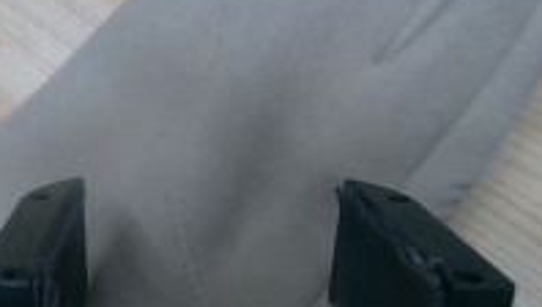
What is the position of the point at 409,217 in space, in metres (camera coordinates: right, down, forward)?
(0.018, 0.009, 0.087)

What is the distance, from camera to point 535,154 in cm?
14.4

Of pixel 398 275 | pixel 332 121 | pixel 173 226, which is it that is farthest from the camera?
pixel 332 121

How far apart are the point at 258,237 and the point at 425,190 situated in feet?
0.11

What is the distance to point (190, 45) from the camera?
13.3cm

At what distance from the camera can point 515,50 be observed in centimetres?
15.4

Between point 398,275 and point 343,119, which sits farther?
point 343,119

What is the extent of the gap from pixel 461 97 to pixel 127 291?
0.08 metres

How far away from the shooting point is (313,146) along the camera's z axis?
0.12m

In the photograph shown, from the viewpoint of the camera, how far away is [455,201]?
121mm

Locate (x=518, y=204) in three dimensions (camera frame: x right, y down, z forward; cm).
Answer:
(5.1, 1.1, 13.7)

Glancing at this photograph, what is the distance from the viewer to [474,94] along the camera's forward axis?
140 millimetres

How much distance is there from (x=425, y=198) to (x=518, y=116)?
43 mm

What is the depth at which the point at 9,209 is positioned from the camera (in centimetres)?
11.0

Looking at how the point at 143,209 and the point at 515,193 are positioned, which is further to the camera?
the point at 515,193

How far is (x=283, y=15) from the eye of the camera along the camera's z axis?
0.14m

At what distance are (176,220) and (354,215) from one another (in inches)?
1.20

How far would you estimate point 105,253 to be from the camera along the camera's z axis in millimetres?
101

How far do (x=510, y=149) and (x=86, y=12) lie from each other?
105 mm

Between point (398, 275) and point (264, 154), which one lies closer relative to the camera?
point (398, 275)

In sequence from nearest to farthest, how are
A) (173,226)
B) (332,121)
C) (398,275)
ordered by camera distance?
1. (398,275)
2. (173,226)
3. (332,121)

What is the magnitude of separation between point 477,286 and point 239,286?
4.1 cm

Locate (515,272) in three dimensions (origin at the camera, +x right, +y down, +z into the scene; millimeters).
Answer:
(48, 24, 130)
